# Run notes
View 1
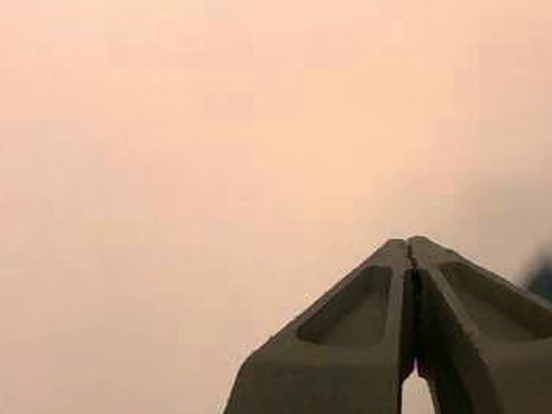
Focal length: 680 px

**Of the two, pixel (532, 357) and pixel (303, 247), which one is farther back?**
pixel (303, 247)

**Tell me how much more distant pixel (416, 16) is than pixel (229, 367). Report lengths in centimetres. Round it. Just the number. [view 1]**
10

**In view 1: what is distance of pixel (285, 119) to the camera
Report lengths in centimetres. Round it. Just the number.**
54

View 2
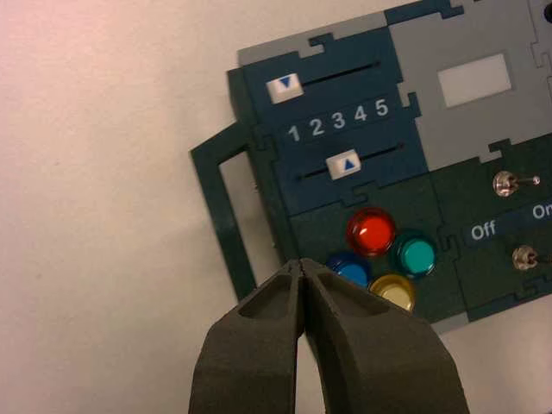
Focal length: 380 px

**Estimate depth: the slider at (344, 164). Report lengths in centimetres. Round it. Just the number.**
23

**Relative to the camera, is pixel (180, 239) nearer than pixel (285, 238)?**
Nope.

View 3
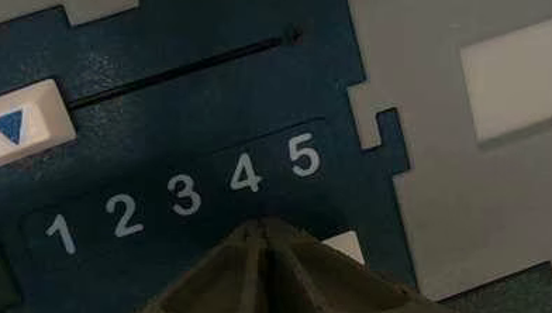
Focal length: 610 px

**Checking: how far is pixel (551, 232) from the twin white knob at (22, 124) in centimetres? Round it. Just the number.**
13

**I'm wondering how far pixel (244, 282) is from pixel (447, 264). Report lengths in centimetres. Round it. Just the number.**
8

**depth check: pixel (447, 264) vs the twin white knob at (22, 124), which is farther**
pixel (447, 264)

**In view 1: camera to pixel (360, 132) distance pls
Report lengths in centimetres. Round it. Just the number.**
53

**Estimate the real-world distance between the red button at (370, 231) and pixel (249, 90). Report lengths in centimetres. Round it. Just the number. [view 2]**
12

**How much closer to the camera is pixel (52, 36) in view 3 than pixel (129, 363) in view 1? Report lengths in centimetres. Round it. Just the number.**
35

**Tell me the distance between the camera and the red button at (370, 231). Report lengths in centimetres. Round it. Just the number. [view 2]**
24

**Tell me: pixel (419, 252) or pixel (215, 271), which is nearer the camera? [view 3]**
pixel (215, 271)

